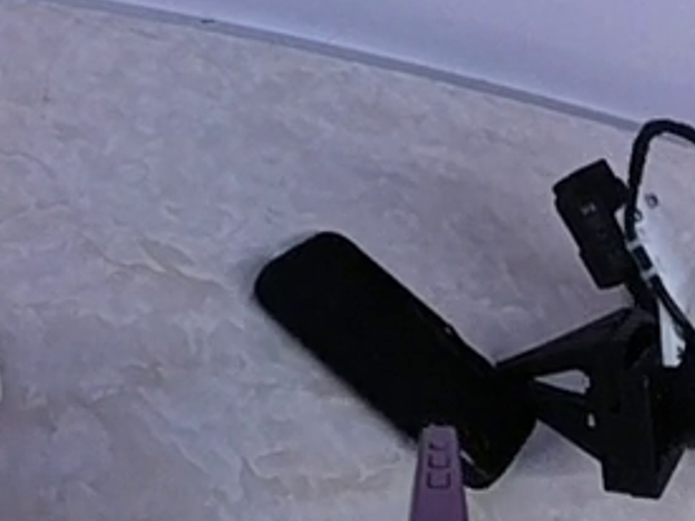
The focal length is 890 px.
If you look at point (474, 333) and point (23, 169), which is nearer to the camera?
point (23, 169)

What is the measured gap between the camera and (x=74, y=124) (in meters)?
0.46

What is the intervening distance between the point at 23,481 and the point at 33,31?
28.6 cm

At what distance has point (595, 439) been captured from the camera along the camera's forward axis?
38.2 cm

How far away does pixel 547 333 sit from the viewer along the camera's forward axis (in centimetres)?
51.8

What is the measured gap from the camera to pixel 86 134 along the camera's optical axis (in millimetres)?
458

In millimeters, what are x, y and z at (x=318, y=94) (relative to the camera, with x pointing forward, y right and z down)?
(577, -20, -109)

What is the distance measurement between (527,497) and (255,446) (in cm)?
14.2

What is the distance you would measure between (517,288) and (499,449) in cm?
13.7

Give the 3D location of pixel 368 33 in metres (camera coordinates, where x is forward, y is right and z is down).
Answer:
(0.664, 0.015, -0.172)

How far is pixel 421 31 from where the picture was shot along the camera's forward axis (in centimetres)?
67.6

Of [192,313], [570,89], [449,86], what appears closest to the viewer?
[192,313]

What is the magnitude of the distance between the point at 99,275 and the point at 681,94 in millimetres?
619

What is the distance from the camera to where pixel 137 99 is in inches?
19.46

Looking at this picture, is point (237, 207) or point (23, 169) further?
point (237, 207)

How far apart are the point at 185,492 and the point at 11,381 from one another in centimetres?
8.4

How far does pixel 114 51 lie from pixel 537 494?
0.35 meters

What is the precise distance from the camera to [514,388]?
0.44m

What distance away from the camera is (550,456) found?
450mm

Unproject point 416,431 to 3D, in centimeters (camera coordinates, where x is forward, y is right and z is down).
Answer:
(41.7, 3.2, 8.1)

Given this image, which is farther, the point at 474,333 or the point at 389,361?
the point at 474,333

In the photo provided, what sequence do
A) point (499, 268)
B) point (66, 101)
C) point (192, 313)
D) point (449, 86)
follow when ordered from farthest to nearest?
point (449, 86) > point (499, 268) > point (66, 101) > point (192, 313)

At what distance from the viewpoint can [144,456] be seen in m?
0.35
